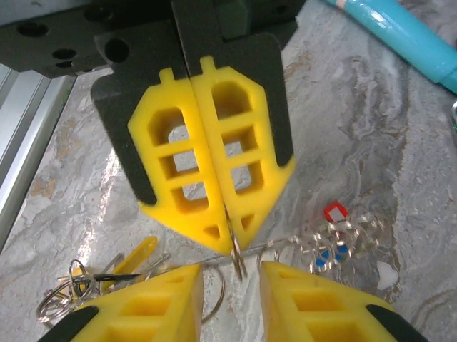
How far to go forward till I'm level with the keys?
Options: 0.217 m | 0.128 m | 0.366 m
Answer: 0.128 m
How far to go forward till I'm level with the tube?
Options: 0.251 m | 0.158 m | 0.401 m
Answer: 0.251 m
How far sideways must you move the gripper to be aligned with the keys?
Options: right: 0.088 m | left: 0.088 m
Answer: right: 0.088 m
